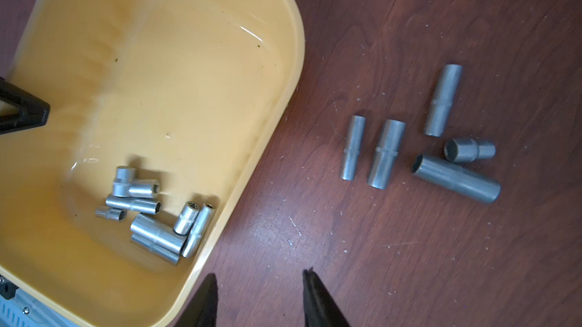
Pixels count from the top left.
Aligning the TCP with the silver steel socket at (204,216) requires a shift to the left.
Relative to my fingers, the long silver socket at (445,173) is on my right.
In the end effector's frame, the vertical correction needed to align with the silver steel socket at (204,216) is 50 millimeters down.
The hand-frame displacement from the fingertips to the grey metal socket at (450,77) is 121 millimeters to the right, 64 millimeters up and 96 millimeters forward.
